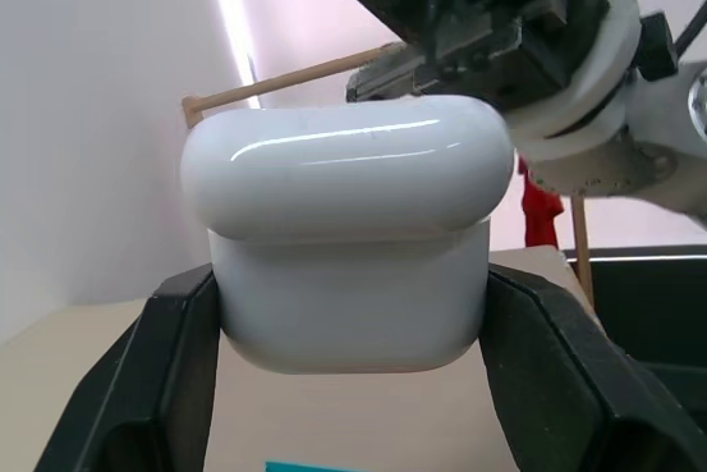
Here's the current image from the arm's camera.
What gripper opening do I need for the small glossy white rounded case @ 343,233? around 4.8 centimetres
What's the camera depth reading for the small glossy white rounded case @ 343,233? around 7.9 centimetres
